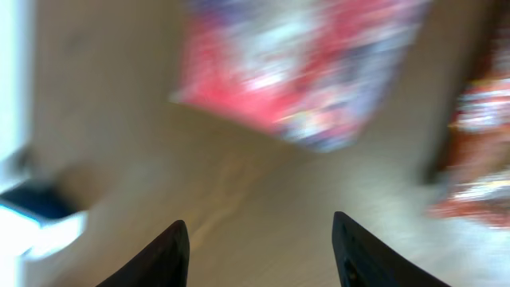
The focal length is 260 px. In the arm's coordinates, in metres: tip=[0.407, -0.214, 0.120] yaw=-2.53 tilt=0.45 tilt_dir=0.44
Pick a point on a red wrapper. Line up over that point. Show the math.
Red wrapper: pixel (482, 151)
Where the gripper would land: (323, 135)
Gap right in the picture ≈ 0.100 m
Gap up in the picture ≈ 0.003 m
Picture right, in the arm's axes = (cos(yaw), sin(yaw)) = (cos(-2.53), sin(-2.53)) = (-0.819, -0.574)
Picture up, in the arm's axes = (-sin(yaw), cos(yaw)) = (0.574, -0.819)
Move = gap right * picture right + gap up * picture up = 0.100 * (-0.819, -0.574) + 0.003 * (0.574, -0.819) = (-0.080, -0.060) m
Target = tip + move = (0.407, -0.214) + (-0.080, -0.060) = (0.327, -0.274) m
Length of the move = sqrt((-0.080)^2 + (-0.060)^2) = 0.100 m
Lined up before the move (within 0.02 m)? 0.100 >= 0.02, so no
